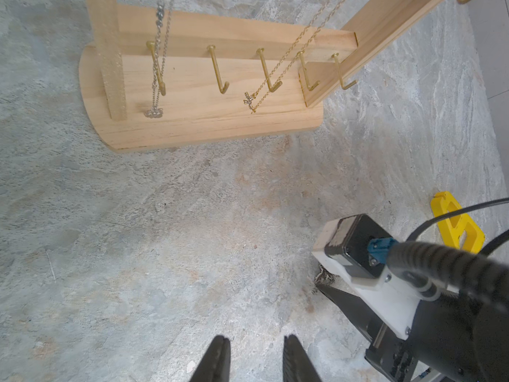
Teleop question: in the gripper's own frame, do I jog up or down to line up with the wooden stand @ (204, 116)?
up

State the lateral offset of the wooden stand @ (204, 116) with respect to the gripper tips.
0.051 m to the left

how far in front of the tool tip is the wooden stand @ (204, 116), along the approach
0.187 m

